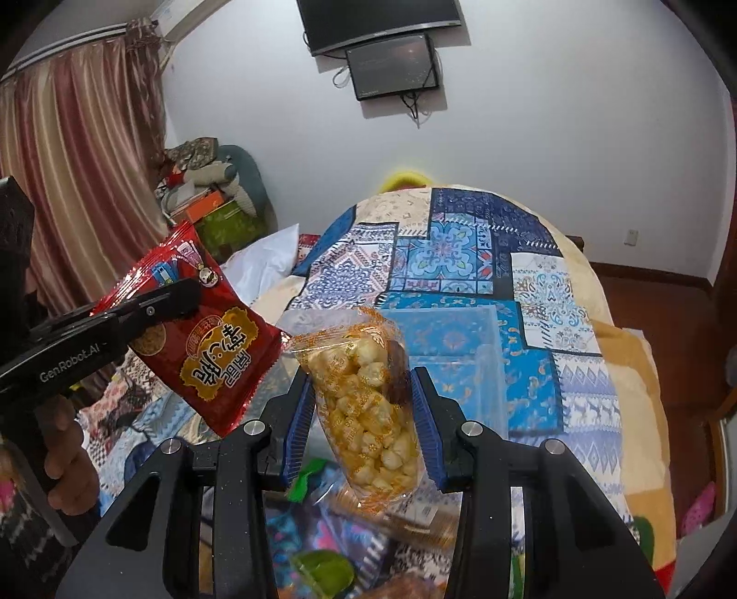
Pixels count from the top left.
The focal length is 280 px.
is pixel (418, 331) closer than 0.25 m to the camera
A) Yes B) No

B

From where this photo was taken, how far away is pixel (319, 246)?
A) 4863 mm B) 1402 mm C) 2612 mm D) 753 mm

D

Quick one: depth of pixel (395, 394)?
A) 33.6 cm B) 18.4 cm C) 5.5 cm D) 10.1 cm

D

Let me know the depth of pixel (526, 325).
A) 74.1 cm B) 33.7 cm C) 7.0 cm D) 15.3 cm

B

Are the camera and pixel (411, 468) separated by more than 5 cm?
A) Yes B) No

A

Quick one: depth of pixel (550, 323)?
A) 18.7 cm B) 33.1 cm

B

